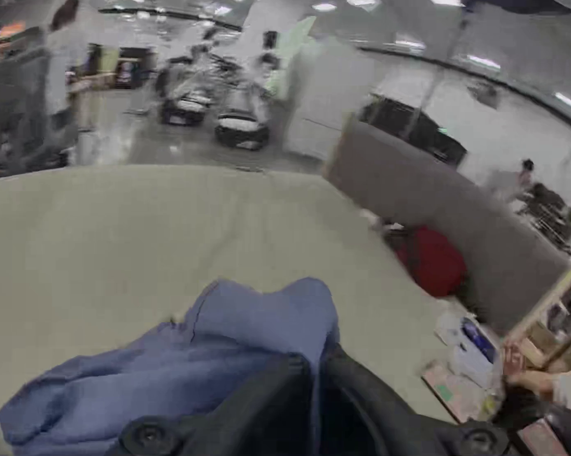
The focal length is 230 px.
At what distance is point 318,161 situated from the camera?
11.457 ft

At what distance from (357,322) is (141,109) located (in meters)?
4.544

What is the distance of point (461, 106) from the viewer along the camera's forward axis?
13.853 feet

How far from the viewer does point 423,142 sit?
3.811 meters

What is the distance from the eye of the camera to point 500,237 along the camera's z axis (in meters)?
0.543

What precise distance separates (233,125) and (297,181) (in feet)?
6.631

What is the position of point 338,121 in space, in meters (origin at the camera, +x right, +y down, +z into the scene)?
(0.728, -1.556, 3.121)

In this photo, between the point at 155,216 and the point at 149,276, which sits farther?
the point at 155,216

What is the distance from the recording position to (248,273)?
19.59 inches

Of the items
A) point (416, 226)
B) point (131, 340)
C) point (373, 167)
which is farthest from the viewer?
point (373, 167)

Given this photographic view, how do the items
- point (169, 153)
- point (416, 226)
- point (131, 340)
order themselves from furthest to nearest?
1. point (169, 153)
2. point (416, 226)
3. point (131, 340)

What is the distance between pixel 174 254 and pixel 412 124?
13.900 ft

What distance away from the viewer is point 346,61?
2.560 metres

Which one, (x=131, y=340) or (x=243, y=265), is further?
(x=243, y=265)

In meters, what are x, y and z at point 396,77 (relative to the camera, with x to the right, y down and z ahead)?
(3.252, -4.792, 5.769)

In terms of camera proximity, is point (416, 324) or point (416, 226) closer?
point (416, 324)

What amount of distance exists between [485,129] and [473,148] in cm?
59.3

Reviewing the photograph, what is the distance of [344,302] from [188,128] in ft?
11.702

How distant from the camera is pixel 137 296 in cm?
35.7

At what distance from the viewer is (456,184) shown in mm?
666

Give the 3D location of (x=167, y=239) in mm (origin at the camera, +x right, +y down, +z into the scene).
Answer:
(-274, 22, 503)

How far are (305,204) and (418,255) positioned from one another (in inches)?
17.84

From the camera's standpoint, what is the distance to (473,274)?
61.7cm
